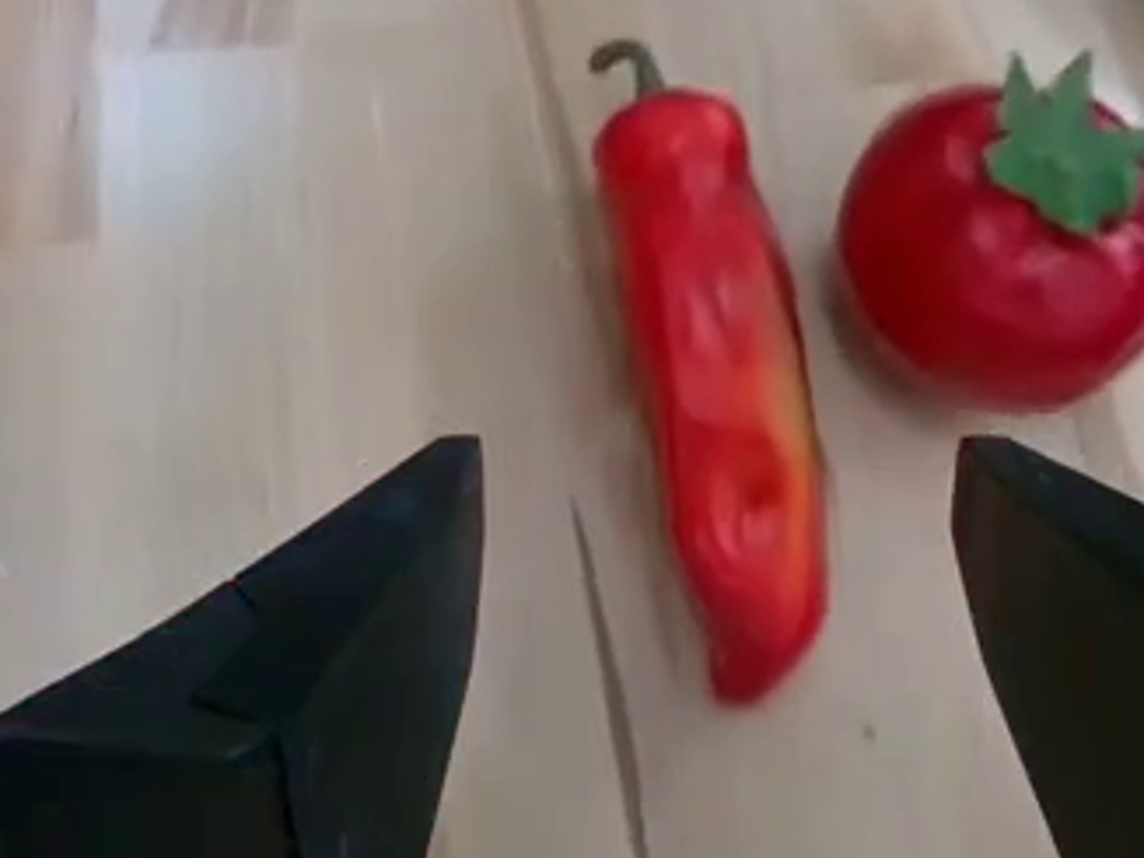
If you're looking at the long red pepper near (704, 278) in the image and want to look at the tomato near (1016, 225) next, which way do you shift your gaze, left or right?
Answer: right
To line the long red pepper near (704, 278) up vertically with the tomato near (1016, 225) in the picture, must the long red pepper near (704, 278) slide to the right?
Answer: yes
